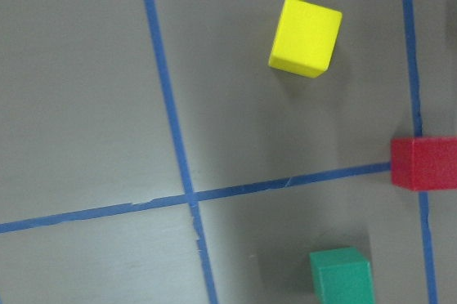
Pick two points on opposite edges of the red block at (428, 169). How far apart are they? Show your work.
Actual size ~ 4.9 cm
Opposite edges: (428, 138), (429, 190)
Size in pixels = sqrt((429 - 428)**2 + (190 - 138)**2) = 52 px
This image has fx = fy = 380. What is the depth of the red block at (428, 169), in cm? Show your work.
Distance from the camera = focal length * actual size / size in pixels = 380 * 4.9 / 52 = 35.8 cm
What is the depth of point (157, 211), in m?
0.399
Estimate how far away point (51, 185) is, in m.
0.392
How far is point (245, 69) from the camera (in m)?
0.369
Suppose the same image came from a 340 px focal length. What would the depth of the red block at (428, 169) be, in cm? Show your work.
Distance from the camera = focal length * actual size / size in pixels = 340 * 4.9 / 52 = 32.0 cm
